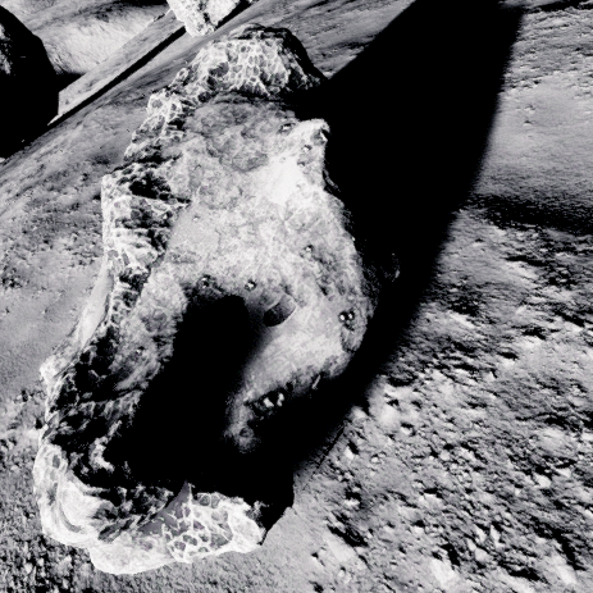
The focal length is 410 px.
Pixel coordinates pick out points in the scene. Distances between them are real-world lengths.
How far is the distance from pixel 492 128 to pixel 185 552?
3.12 m

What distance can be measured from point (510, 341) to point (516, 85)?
240 centimetres

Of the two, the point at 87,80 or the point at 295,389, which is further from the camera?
the point at 87,80

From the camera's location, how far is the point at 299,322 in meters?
1.72

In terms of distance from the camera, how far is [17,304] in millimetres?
3868

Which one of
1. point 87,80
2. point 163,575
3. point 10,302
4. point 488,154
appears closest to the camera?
point 163,575

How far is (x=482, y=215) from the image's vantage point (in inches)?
94.9

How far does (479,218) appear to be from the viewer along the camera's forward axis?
94.7 inches

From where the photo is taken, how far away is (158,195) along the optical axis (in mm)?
1984

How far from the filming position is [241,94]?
7.56 feet

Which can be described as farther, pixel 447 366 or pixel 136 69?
pixel 136 69

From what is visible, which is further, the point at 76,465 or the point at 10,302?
the point at 10,302

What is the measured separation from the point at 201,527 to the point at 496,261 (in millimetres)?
1830

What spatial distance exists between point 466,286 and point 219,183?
1381 mm

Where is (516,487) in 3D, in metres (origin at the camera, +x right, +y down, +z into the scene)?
(0.79, 0.68, 1.55)

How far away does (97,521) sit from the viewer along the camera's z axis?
1306mm

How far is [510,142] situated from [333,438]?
2.28 metres

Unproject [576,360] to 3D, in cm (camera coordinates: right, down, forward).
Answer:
(116, 25, 173)

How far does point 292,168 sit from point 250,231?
0.36 meters

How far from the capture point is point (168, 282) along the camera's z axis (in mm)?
1859

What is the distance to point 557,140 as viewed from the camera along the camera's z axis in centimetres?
257

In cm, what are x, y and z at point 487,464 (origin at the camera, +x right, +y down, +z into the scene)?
(73, 63, 163)

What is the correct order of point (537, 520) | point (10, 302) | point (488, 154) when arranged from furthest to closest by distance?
point (10, 302)
point (488, 154)
point (537, 520)
